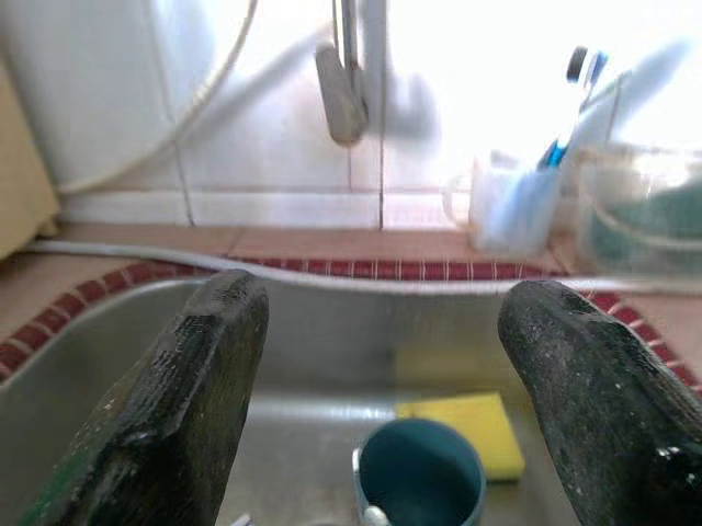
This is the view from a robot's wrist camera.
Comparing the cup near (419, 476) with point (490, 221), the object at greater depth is point (490, 221).
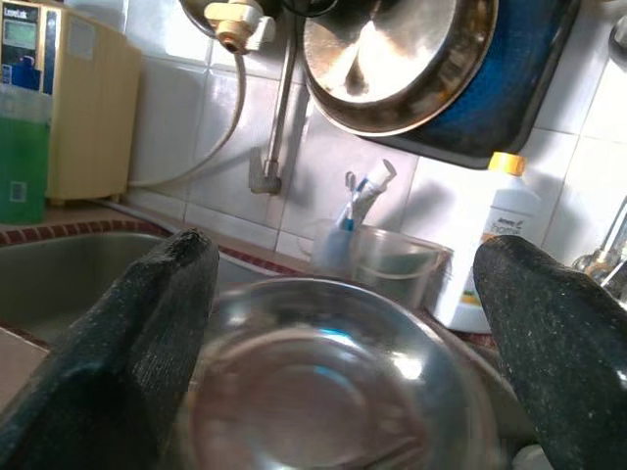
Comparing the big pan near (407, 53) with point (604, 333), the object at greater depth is the big pan near (407, 53).
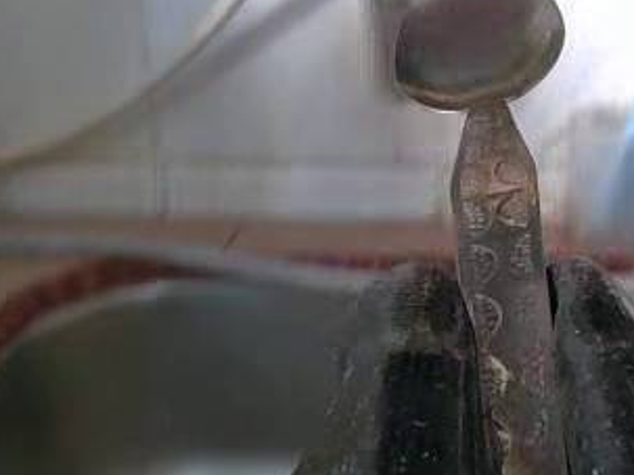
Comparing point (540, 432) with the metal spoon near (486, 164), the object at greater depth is the metal spoon near (486, 164).
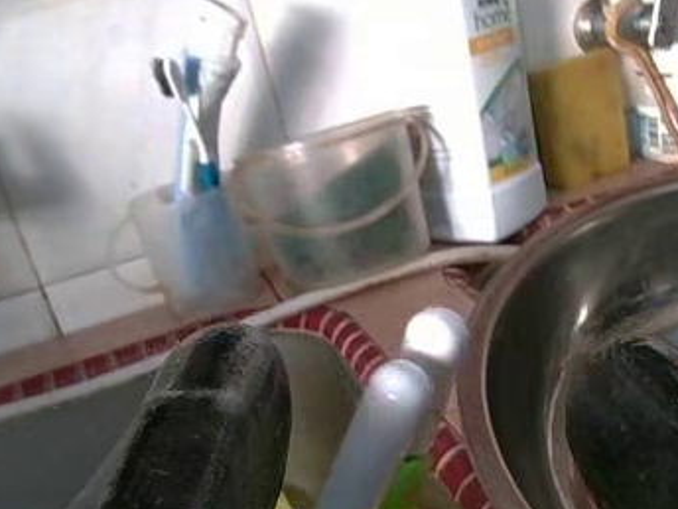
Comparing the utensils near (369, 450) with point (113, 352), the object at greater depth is point (113, 352).
